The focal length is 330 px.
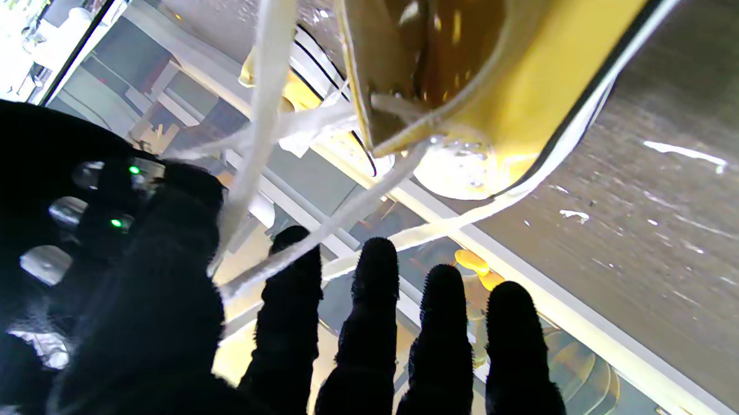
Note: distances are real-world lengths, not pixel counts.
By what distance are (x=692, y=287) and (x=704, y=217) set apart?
8.7 centimetres

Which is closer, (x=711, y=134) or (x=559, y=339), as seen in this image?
(x=711, y=134)

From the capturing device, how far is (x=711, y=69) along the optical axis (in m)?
0.089

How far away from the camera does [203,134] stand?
0.711 meters

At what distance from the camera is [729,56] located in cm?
8.3

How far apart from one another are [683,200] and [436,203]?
1.211ft

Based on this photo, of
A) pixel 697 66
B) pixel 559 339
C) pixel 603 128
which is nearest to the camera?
pixel 697 66

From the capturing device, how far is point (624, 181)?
0.514 feet

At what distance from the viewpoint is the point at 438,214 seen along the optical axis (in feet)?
1.656

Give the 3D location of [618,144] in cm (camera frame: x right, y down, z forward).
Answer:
(10.2, -2.6, 13.9)

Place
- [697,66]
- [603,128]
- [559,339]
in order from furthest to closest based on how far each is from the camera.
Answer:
[559,339]
[603,128]
[697,66]

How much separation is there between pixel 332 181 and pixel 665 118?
50.9cm

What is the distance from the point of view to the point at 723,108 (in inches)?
3.74

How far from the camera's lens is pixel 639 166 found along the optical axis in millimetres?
141

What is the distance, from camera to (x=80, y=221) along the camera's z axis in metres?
0.095

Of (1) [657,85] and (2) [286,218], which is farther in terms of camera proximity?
(2) [286,218]

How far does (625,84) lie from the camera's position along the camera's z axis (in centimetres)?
11.2

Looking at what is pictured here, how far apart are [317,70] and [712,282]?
0.294 m

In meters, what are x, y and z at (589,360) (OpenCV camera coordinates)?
(0.277, 0.194, 0.414)

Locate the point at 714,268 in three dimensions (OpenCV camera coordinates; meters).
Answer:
(0.168, 0.030, 0.163)

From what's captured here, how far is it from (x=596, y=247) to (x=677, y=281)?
0.162ft

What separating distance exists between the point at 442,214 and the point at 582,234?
0.264m

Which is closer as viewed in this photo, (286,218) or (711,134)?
(711,134)
